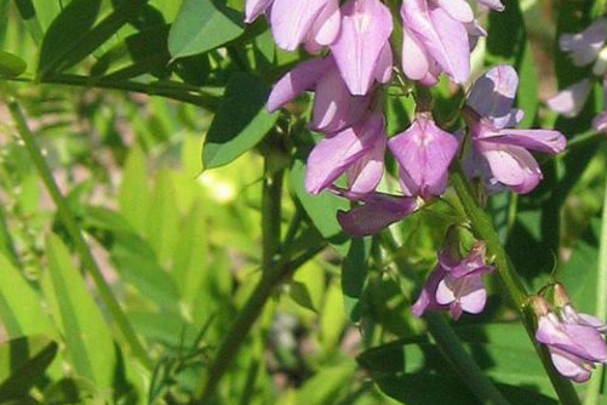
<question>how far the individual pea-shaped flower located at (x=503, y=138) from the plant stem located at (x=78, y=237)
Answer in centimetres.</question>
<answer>about 9.9 centimetres</answer>
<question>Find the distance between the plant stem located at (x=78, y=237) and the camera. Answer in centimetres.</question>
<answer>about 28.7 centimetres</answer>
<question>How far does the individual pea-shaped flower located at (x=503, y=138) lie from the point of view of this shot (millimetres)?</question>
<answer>about 215 millimetres</answer>
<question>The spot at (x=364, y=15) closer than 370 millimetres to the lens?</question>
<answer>yes</answer>
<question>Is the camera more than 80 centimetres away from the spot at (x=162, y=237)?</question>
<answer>no</answer>
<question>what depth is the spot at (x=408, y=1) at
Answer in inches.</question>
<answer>about 8.1 inches</answer>
